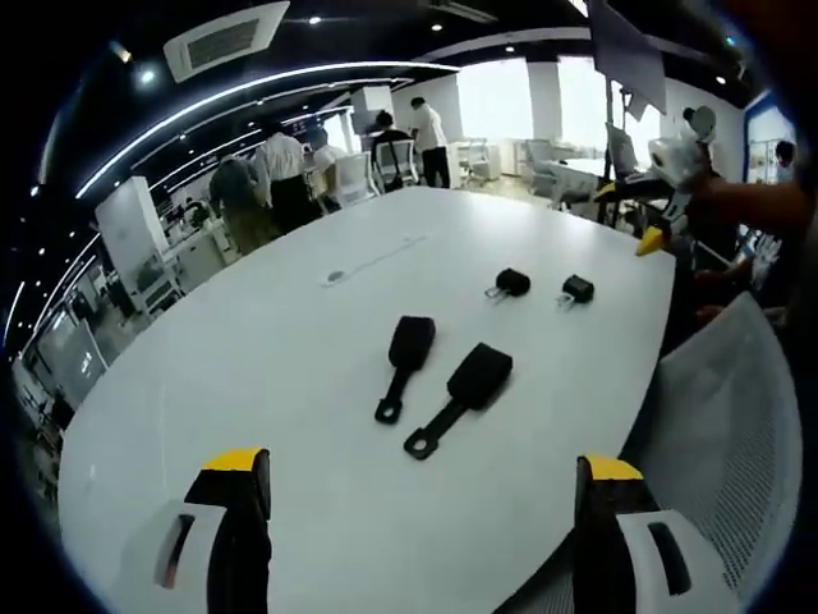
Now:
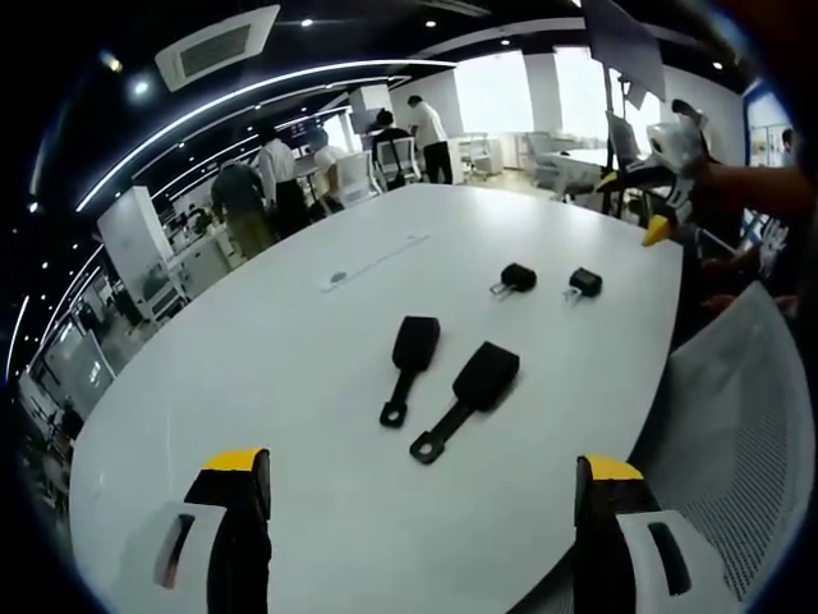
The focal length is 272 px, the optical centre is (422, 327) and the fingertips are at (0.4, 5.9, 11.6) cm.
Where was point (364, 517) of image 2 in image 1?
[360, 511]
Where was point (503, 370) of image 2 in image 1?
[496, 370]
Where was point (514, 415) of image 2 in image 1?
[507, 414]
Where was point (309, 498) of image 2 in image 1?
[306, 492]
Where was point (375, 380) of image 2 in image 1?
[370, 377]
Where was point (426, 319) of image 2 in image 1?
[422, 319]
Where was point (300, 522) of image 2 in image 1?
[297, 518]
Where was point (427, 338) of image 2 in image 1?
[423, 338]
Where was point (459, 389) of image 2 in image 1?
[453, 388]
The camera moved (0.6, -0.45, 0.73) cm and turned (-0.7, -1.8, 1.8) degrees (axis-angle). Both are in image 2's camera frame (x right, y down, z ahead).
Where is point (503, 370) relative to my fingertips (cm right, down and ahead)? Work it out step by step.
Match in image 1: (496, 370)
Lens distortion: small
With the camera's turn undone = (496, 370) rotated by (0.7, 1.8, -1.8) degrees = (506, 364)
Parallax in y = 364 - 370 = -6 px, too small to triangulate
Estimated depth ≈ 27.2 cm
Right of the camera ≈ 8.4 cm
Down from the camera ≈ 4.5 cm
Offset = (right, down, depth) - fingertips = (8.4, 4.5, 27.2) - (0.4, 5.9, 11.6) = (8.0, -1.4, 15.6) cm
Would closing now pinch that exact spot? no
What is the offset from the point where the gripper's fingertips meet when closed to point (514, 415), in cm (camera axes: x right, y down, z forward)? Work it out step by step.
Match in image 1: (507, 414)
Lens distortion: small
With the camera's turn undone = (507, 414) rotated by (0.7, 1.8, -1.8) degrees = (519, 408)
Parallax in y = 408 - 415 = -7 px, too small to triangulate
Estimated depth ≈ 26.4 cm
Right of the camera ≈ 9.7 cm
Down from the camera ≈ 9.2 cm
Offset = (right, down, depth) - fingertips = (9.7, 9.2, 26.4) - (0.4, 5.9, 11.6) = (9.3, 3.3, 14.8) cm
Would closing now pinch that exact spot? no
